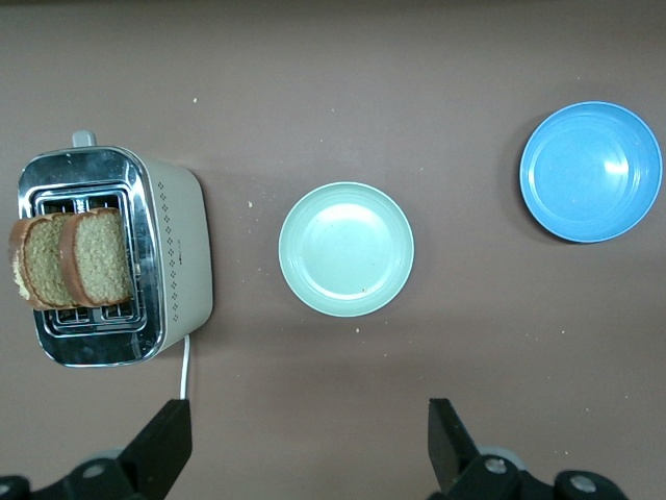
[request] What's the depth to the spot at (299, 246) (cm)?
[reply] 60.7 cm.
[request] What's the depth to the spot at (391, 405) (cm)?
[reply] 63.0 cm.
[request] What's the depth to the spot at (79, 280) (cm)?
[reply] 40.4 cm.
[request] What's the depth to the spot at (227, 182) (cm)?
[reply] 61.4 cm.
